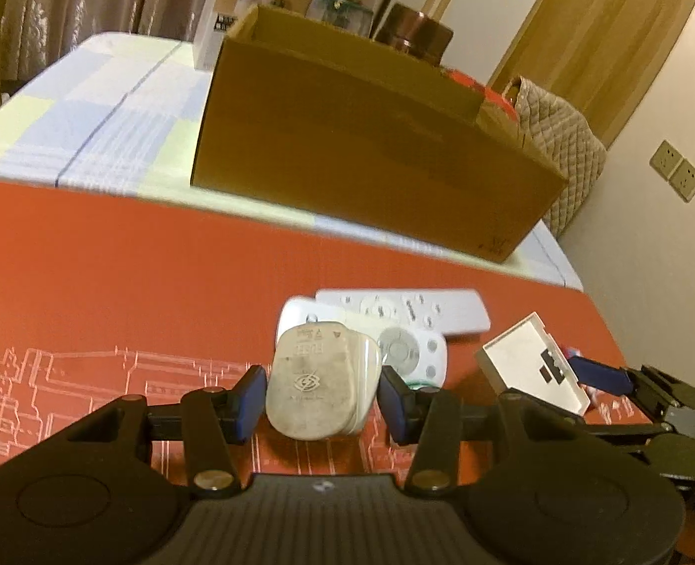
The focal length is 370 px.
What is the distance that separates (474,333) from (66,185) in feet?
1.14

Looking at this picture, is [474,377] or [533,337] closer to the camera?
[533,337]

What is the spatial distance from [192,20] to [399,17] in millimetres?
1028

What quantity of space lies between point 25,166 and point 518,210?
457 millimetres

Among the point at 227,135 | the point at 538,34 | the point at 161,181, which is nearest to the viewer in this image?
the point at 227,135

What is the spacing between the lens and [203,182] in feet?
0.91

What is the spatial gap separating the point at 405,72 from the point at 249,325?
37.9cm

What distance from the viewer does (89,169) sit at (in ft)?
0.79

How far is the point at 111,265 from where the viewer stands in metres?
0.20

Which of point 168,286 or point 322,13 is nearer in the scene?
point 168,286

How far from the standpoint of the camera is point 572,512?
46mm

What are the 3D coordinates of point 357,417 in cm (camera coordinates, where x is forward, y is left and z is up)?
(13.6, -0.4, -5.2)

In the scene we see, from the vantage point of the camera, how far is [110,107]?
0.999 feet

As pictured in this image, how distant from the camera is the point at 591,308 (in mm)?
468

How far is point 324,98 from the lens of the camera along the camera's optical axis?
236 mm

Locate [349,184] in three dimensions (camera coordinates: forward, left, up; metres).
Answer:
(0.297, -0.002, 0.080)

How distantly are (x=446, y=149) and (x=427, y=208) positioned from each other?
6.3 cm

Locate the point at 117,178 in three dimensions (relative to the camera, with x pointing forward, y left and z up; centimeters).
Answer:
(24.8, 18.3, 8.4)

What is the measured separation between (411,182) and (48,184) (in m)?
0.30

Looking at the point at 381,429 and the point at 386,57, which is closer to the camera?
the point at 381,429

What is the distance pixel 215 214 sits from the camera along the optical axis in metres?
0.27

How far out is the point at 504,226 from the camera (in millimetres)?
356

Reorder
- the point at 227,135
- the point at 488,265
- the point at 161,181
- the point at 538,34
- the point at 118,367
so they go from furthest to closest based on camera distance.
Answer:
the point at 538,34, the point at 488,265, the point at 161,181, the point at 227,135, the point at 118,367
